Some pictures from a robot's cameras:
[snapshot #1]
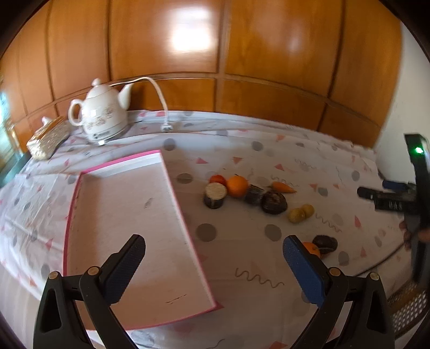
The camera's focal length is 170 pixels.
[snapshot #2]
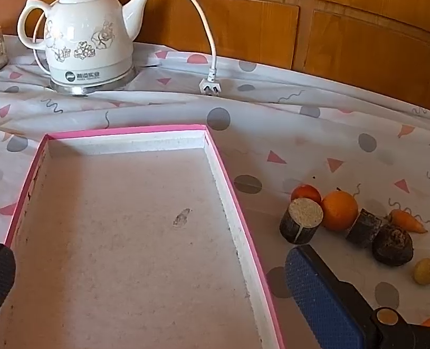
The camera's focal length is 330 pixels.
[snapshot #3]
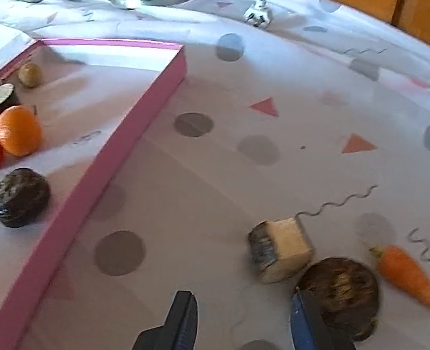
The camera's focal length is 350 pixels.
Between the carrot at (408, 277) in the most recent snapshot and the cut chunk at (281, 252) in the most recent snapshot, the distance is 8.5 cm.
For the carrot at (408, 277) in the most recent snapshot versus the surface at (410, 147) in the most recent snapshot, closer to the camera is the carrot at (408, 277) in the most recent snapshot.
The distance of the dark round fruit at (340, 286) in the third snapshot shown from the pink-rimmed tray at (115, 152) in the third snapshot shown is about 16.5 cm.
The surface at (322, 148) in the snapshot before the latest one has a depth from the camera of 42.0 cm.
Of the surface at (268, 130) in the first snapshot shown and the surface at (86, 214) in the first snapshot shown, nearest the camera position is the surface at (86, 214) in the first snapshot shown.
